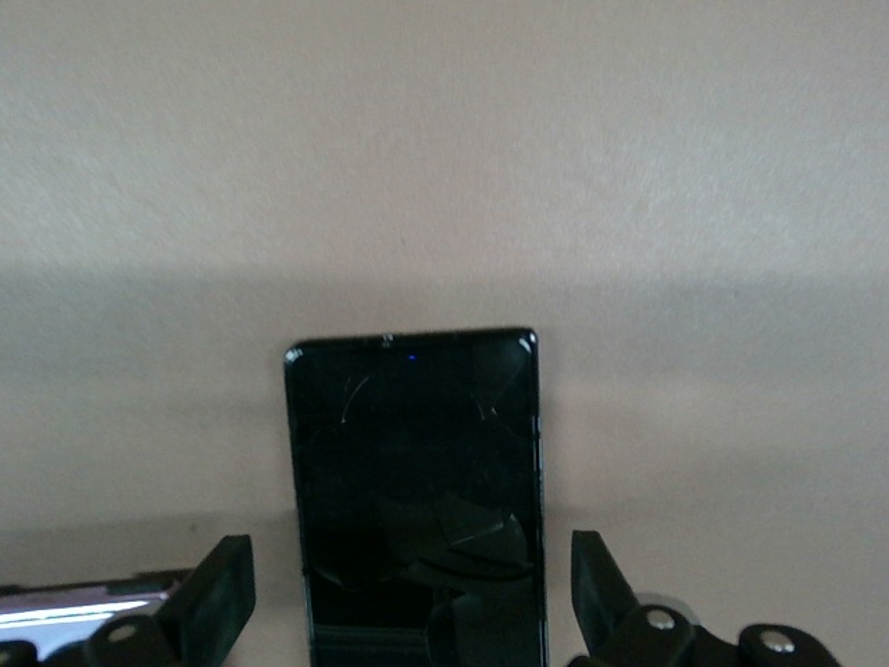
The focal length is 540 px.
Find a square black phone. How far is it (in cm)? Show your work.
Location: (418, 468)
Opposite edges: (298, 505), (541, 496)
Size in pixels = sqrt((541 - 298)**2 + (505 - 496)**2) = 243 px
Actual size ~ 7.0 cm
Depth = focal length * actual size / size in pixels = 540 * 7.0 / 243 = 15.6 cm
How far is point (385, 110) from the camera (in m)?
0.149
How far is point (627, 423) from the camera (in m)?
0.165
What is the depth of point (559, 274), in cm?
15.8
